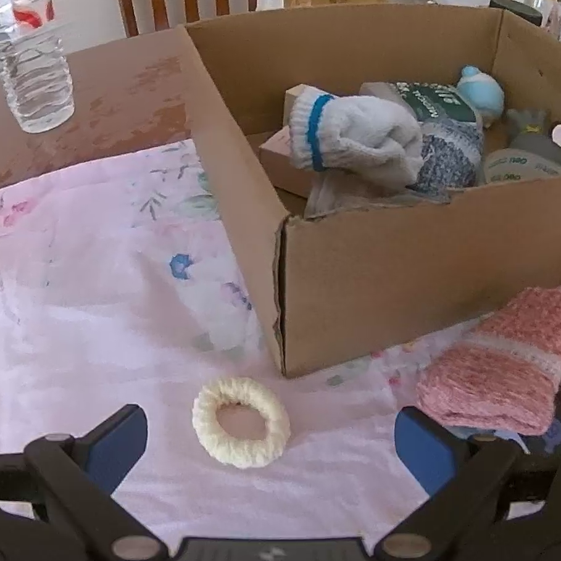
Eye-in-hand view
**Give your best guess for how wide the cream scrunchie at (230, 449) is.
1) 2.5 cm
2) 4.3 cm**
2)

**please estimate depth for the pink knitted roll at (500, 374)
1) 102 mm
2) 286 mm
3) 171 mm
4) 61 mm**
3)

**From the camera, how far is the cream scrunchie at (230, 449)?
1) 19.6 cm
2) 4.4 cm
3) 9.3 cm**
1)

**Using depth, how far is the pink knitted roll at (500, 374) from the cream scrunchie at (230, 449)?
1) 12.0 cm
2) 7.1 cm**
1)

